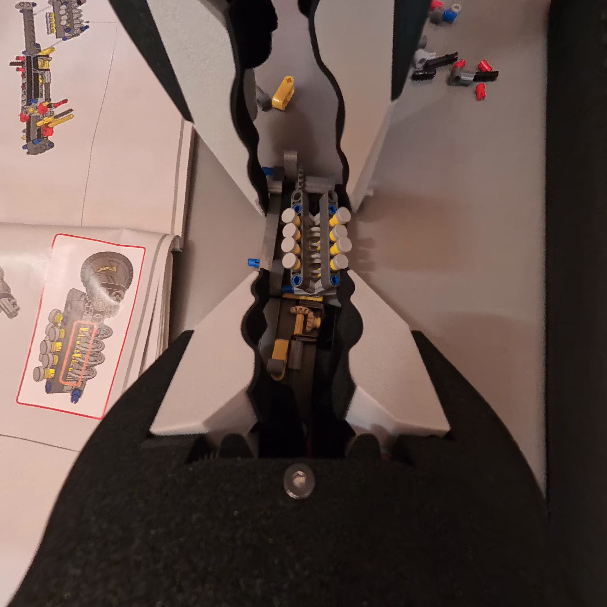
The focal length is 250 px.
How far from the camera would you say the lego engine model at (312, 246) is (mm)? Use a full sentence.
From the lens, the lego engine model at (312, 246) is about 144 mm away.
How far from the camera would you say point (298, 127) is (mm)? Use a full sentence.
From the lens, point (298, 127) is about 184 mm away.
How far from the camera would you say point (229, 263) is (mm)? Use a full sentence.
From the lens, point (229, 263) is about 164 mm away.
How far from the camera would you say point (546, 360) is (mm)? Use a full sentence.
From the lens, point (546, 360) is about 154 mm away.
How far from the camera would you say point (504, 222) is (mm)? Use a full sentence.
From the lens, point (504, 222) is about 171 mm away.
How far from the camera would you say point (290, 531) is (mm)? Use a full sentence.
From the lens, point (290, 531) is about 43 mm away.
